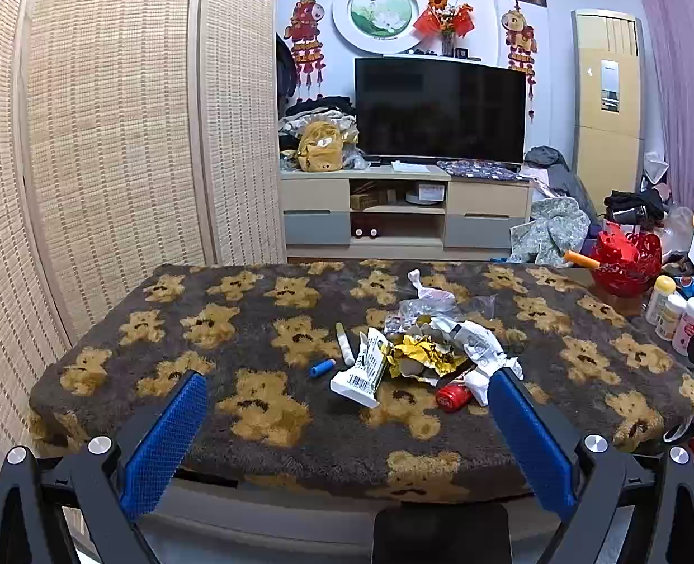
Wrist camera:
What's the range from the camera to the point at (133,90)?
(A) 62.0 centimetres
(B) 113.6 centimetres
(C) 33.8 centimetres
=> (A) 62.0 centimetres
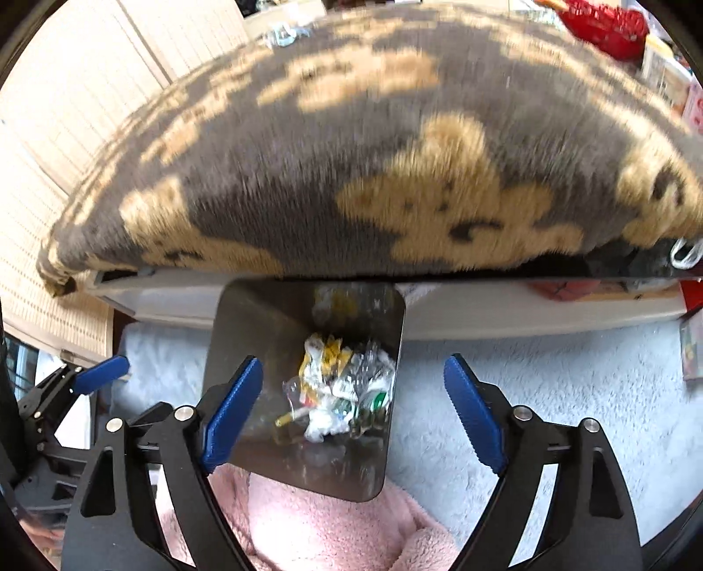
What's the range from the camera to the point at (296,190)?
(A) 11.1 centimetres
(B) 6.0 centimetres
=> (A) 11.1 centimetres
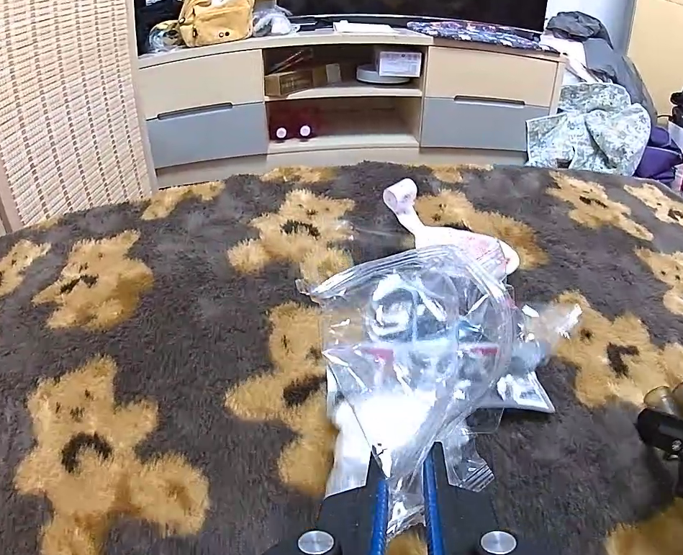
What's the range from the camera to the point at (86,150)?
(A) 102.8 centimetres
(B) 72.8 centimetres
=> (B) 72.8 centimetres
